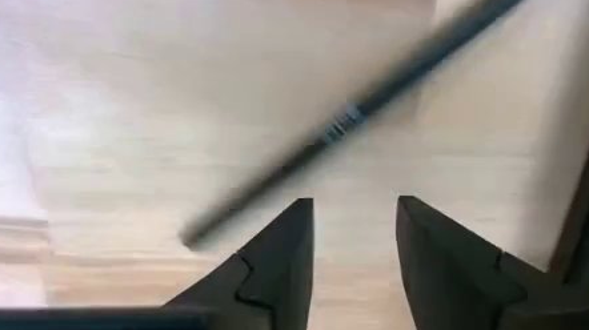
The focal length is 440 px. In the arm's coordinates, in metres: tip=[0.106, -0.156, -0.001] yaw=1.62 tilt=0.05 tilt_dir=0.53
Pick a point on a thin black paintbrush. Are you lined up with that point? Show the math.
Thin black paintbrush: at (487, 11)
Where the gripper would land: (360, 201)
Error right in the picture ≈ 0.027 m
Error up in the picture ≈ 0.050 m
Picture right, in the arm's axes = (cos(yaw), sin(yaw)) = (cos(1.62), sin(1.62)) = (-0.049, 0.999)
Picture up, in the arm's axes = (-sin(yaw), cos(yaw)) = (-0.999, -0.049)
Move = error right · picture right + error up · picture up = 0.027 · (-0.049, 0.999) + 0.050 · (-0.999, -0.049) = (-0.051, 0.025) m
New position = tip + move = (0.106, -0.156) + (-0.051, 0.025) = (0.055, -0.131) m
Distance to move = √((-0.051)² + 0.025²) = 0.057 m
Lined up (within 0.02 m)? 0.057 ≥ 0.02, so no
